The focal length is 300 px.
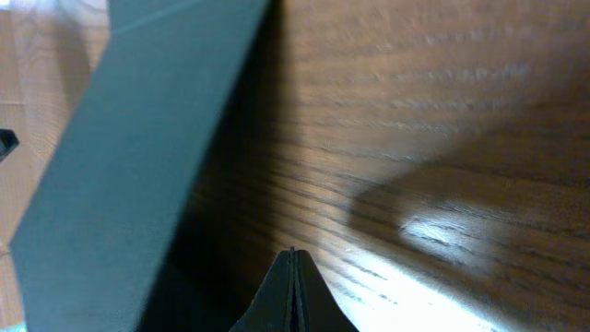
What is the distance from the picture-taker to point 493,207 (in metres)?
0.076

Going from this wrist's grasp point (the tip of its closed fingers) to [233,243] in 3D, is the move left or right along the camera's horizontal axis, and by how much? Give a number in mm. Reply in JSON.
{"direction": "left", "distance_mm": 31}

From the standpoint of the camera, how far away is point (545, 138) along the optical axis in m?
0.067

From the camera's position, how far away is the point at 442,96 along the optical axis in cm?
8.1

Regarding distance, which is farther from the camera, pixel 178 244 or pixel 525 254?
pixel 178 244

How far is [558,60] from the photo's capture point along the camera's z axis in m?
0.064

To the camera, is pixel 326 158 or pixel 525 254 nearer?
pixel 525 254

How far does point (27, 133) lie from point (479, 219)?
0.975m

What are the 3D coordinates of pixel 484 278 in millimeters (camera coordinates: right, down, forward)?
(51, 31, 79)

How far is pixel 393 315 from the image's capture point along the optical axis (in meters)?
0.100

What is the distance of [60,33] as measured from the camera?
1.223 feet

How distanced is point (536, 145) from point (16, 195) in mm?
1022

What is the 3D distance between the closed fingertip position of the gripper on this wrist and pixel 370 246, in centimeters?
2.9

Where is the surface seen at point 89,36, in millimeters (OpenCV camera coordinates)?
(-198, -126, 290)

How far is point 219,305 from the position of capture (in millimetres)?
176

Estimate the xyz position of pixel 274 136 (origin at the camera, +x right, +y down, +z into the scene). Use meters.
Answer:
(-0.008, -0.012, 0.128)

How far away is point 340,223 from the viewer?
4.33 inches

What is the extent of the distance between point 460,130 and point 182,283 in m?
0.186

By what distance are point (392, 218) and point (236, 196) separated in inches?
3.31

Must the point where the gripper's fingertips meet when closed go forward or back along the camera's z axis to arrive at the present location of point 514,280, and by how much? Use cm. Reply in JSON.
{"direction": "back", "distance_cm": 2.0}

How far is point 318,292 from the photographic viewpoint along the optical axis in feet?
0.213

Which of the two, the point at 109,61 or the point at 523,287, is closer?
the point at 523,287

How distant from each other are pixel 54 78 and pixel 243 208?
17.99 inches

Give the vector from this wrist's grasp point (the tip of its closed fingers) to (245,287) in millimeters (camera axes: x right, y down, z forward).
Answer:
(-25, 30, 63)

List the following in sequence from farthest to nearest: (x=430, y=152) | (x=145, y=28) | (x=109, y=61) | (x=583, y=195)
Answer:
(x=109, y=61)
(x=145, y=28)
(x=430, y=152)
(x=583, y=195)

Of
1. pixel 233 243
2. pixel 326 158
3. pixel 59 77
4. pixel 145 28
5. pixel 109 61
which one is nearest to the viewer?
pixel 326 158
